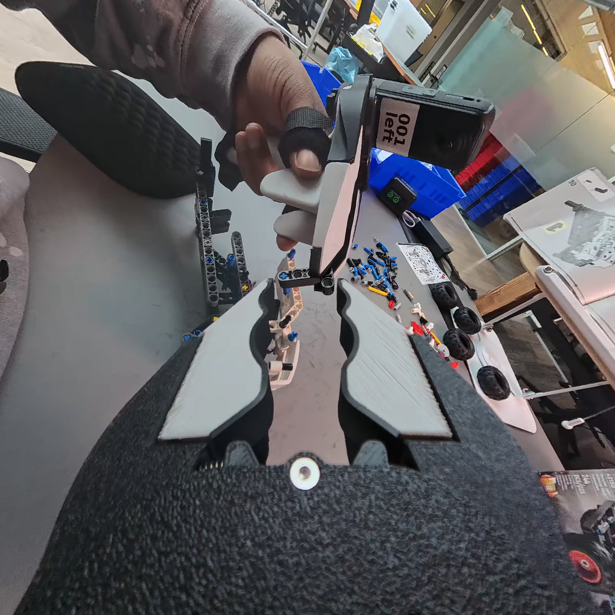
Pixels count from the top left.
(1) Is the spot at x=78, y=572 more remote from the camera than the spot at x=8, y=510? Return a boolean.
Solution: false
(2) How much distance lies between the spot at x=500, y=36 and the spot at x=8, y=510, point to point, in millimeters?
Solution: ~6677 millimetres
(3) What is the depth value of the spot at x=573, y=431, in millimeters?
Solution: ~1906 millimetres
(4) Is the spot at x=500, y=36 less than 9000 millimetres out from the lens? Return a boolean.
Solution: true
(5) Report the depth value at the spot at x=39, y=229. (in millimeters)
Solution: ~199 millimetres
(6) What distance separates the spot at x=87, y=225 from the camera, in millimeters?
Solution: ~221 millimetres
